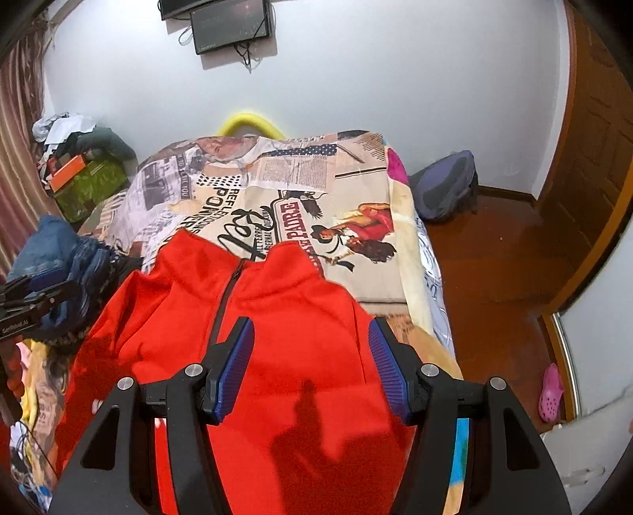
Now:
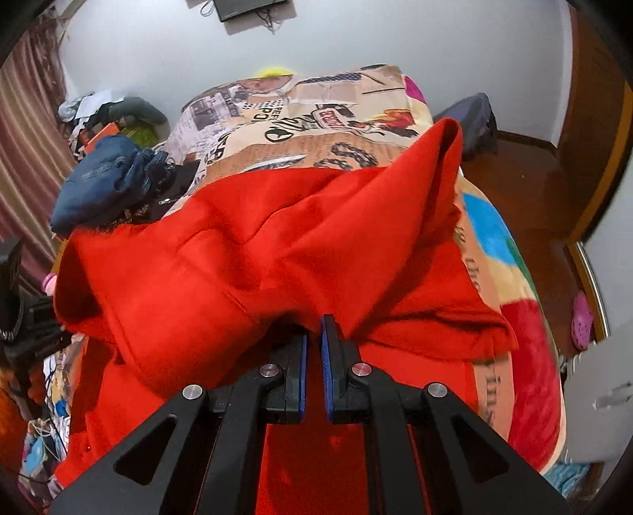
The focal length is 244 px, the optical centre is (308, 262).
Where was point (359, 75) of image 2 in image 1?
[334, 149]
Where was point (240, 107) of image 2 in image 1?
[194, 182]
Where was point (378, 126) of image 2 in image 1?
[347, 240]
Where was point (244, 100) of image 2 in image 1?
[199, 170]
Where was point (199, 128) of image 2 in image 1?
[147, 206]
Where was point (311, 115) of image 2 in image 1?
[271, 208]
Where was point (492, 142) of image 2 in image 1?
[472, 201]
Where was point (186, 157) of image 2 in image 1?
[132, 245]
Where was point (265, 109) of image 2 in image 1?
[220, 190]
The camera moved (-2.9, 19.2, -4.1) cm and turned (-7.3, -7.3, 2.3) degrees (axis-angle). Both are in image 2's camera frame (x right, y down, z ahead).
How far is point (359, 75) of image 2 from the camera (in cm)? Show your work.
In image 1: (334, 149)
Lens distortion: too large to triangulate
Depth by eye ≈ 54.8 cm
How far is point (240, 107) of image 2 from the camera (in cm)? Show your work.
In image 1: (194, 182)
Lens distortion: too large to triangulate
Depth by eye ≈ 59.1 cm
